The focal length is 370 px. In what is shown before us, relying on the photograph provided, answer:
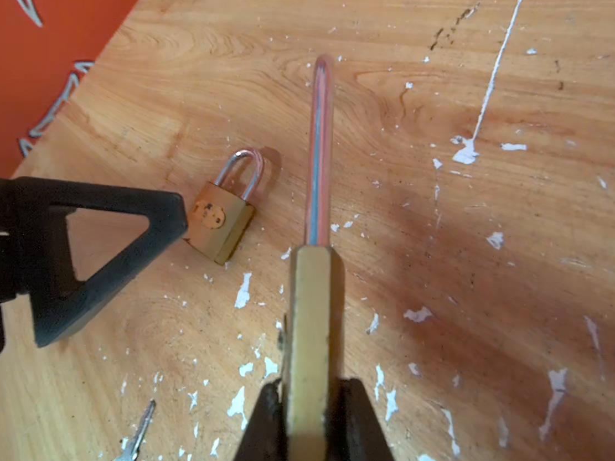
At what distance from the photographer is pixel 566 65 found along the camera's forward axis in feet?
0.55

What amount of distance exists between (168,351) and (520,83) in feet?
0.80

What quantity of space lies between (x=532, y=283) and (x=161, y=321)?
0.21 m

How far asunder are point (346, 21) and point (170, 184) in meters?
0.18

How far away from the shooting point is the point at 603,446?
0.12 meters

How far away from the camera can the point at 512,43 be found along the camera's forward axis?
0.19 metres

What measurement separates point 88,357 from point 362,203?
223 millimetres

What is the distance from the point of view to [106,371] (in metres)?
0.26

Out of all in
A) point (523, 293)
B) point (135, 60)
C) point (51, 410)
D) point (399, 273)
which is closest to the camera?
point (523, 293)

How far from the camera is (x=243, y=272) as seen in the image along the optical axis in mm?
229

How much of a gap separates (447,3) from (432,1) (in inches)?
0.41

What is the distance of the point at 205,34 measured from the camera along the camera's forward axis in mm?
378

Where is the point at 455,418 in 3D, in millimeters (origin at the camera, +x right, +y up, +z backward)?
(55, -65, -147)

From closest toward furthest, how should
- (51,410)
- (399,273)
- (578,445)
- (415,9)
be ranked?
(578,445) → (399,273) → (415,9) → (51,410)

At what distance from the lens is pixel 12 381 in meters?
0.32

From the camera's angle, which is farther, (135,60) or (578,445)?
(135,60)

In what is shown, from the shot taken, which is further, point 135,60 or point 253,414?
point 135,60

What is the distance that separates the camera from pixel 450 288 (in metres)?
0.16

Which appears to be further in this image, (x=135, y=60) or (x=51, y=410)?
(x=135, y=60)

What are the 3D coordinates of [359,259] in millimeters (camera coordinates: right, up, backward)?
(26, -13, -191)

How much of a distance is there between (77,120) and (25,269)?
390mm

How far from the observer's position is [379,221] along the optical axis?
0.631 feet

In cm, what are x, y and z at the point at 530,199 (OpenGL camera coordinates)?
(9.5, 1.3, -15.7)
